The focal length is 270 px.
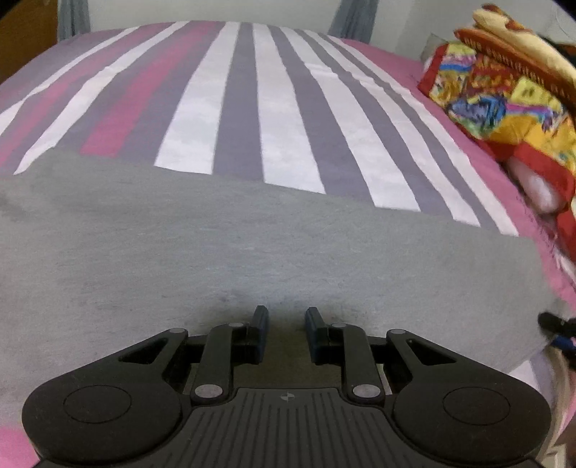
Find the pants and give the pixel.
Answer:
(252, 245)

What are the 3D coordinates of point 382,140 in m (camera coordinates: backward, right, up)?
(-0.328, 0.127, 0.148)

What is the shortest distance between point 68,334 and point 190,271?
0.097m

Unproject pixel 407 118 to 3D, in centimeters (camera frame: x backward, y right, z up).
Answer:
(-40.7, 21.2, 23.6)

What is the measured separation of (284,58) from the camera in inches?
18.66

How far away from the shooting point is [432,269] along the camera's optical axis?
21.9cm

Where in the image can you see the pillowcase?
[504,104]

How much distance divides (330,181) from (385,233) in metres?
0.074

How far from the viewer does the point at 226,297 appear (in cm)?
16.6

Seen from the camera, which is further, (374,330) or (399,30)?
(399,30)

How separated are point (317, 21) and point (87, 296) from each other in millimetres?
1990

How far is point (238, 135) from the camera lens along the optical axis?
0.270m

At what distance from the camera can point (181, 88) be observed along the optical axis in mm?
320

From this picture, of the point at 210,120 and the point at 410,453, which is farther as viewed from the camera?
the point at 210,120

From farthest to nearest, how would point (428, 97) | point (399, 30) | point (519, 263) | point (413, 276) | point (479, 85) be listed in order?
point (399, 30)
point (428, 97)
point (479, 85)
point (519, 263)
point (413, 276)

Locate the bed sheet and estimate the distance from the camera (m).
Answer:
(281, 108), 0.325 m

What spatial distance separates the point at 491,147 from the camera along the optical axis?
447mm

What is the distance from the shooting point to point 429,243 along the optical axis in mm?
235

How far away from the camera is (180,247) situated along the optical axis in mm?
177

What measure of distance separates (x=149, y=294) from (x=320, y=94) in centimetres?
38.4
